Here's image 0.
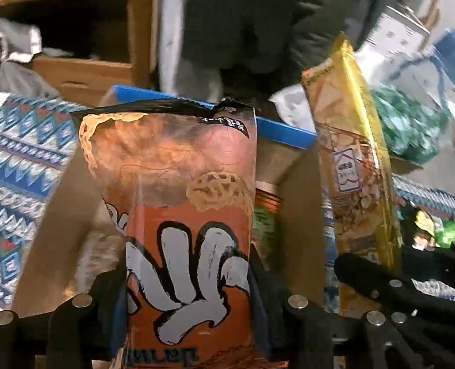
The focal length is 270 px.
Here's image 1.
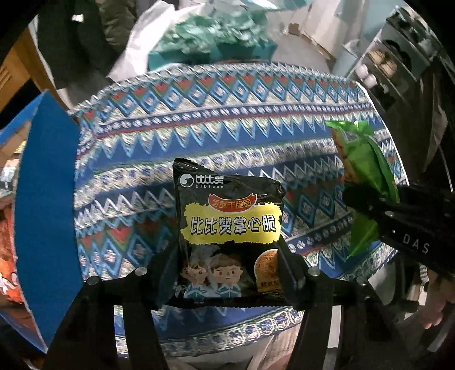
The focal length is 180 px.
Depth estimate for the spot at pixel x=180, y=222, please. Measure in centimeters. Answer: 10.8
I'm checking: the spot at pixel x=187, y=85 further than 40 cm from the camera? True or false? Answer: false
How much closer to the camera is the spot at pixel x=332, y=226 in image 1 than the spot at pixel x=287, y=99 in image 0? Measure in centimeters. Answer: 32.4
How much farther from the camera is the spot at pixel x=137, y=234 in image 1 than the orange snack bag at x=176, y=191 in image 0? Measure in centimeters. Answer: 7.4
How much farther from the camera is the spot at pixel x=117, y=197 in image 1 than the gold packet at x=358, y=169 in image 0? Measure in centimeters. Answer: 3.0
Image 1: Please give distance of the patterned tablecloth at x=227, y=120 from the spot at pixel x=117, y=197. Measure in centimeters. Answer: 18.1
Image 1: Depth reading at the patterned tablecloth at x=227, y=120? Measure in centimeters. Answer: 24.0
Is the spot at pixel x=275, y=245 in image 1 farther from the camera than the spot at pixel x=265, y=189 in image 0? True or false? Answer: false
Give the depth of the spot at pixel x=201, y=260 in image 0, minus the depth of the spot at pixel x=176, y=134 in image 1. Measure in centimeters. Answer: -12.8
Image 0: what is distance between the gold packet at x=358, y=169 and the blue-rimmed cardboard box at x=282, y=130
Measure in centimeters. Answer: 14.3
